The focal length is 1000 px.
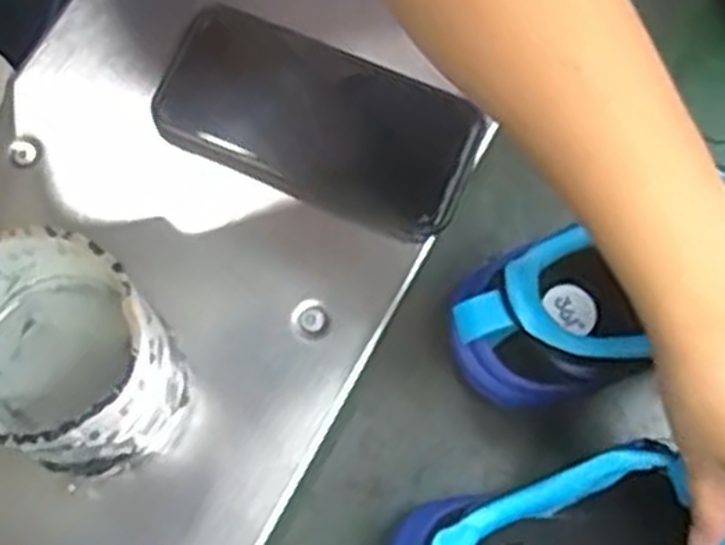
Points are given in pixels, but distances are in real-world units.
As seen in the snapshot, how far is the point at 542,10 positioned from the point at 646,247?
8.7 centimetres

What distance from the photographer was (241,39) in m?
0.520

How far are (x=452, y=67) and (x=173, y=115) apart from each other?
22.2 centimetres

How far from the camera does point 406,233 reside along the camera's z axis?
19.70 inches

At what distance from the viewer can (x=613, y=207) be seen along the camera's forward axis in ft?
1.069

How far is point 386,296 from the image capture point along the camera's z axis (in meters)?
0.670

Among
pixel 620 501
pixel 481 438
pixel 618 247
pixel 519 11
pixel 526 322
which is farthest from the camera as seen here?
pixel 481 438

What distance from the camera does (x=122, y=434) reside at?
416mm

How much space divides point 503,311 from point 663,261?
0.096m

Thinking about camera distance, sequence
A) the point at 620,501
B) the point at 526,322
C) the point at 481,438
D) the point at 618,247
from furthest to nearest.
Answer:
the point at 481,438
the point at 620,501
the point at 526,322
the point at 618,247

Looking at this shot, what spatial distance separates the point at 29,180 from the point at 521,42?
1.013 ft

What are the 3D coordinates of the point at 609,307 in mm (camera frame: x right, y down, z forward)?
(119, 17, 481)

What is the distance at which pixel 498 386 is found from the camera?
47.1 cm

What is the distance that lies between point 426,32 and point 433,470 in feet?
0.811

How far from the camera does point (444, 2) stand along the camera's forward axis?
1.013 feet

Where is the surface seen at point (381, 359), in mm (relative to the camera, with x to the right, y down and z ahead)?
(10, 44, 508)

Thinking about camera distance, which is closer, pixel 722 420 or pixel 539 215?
pixel 722 420

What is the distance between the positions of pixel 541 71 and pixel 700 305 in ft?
0.317

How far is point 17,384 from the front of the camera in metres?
0.433

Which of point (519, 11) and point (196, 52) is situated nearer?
point (519, 11)

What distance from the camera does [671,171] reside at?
1.055 feet

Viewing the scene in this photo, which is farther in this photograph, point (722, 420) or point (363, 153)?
point (363, 153)

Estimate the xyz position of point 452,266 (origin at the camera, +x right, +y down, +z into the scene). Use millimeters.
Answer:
(47, -3, 519)
